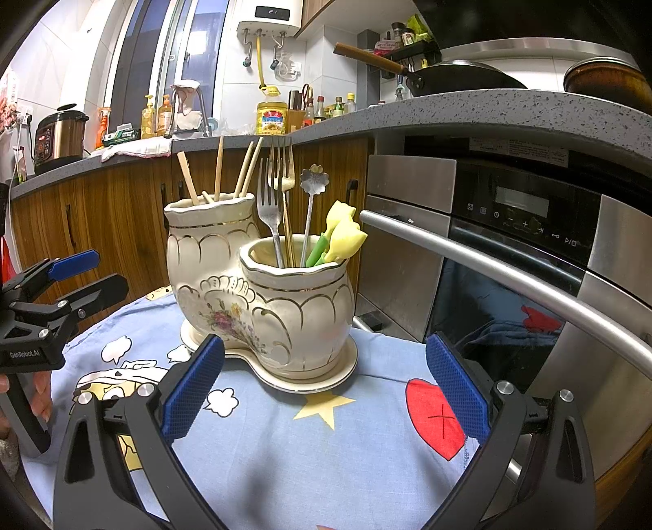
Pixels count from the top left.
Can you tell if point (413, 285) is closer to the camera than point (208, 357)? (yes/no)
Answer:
no
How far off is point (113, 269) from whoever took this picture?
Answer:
66.1 centimeters
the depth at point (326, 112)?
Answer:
101.0 centimeters
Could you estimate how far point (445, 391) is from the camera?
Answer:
8.7 centimeters
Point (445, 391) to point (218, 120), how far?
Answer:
147.2 centimeters
